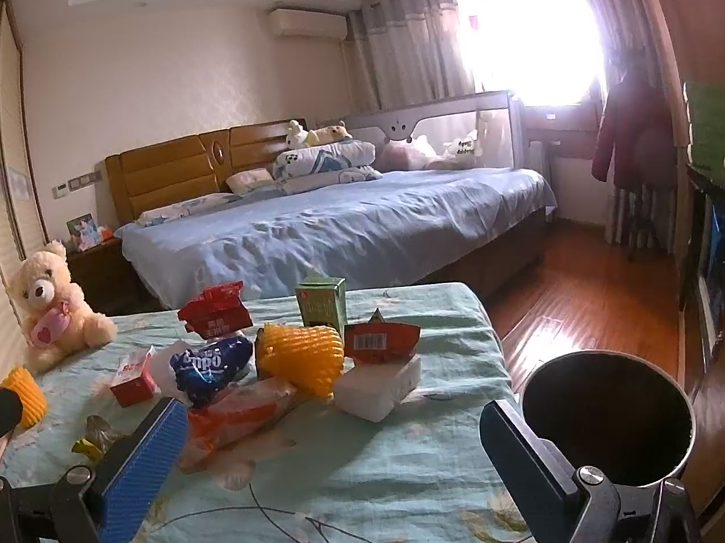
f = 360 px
To switch this shot from landscape to portrait, suppose you rotate it a quarter turn to the left, counterclockwise. Would the teddy bear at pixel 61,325 then sit above or below the white foam block at pixel 369,390?
below
If a sonar at the camera pinged, whose echo would come back last, the white foam block at pixel 369,390 or the teddy bear?
the teddy bear
Interpolating halfway from the white foam block at pixel 369,390 toward the teddy bear, is the new point to the left or right of where you started?
left
